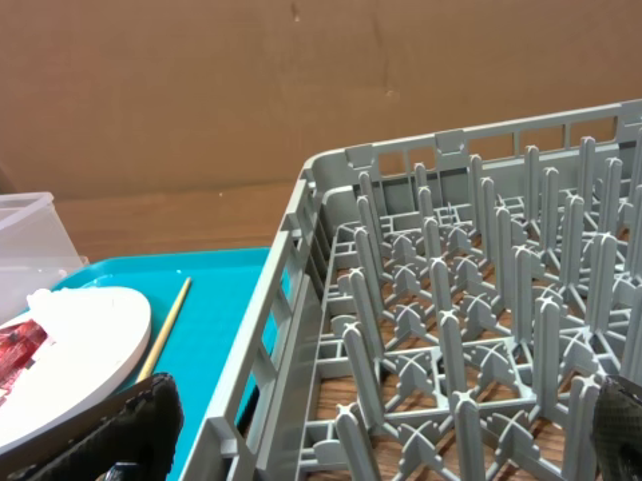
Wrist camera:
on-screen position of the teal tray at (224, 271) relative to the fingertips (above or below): above
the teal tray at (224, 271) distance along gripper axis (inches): 13.7
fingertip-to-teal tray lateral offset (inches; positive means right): -7.1
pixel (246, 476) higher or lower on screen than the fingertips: lower
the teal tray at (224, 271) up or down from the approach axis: down
